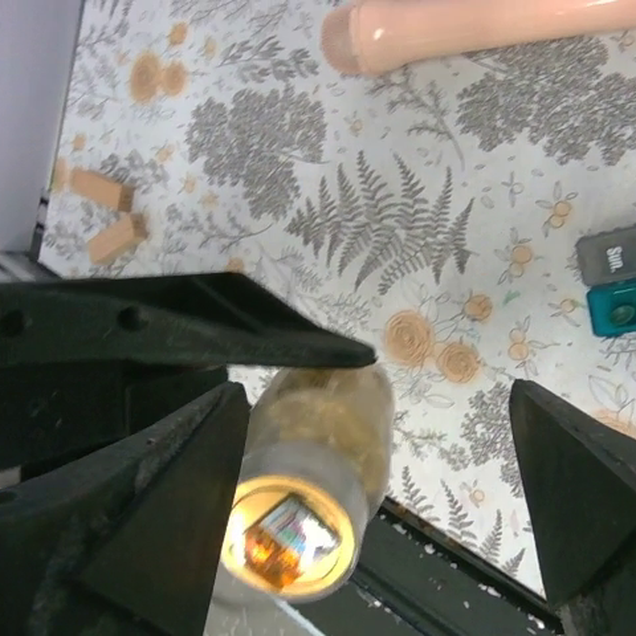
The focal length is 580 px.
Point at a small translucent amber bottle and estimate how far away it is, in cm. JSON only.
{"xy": [314, 476], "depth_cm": 14.4}
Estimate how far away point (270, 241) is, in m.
0.465
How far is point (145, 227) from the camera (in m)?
0.545
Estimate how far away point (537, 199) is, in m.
0.353
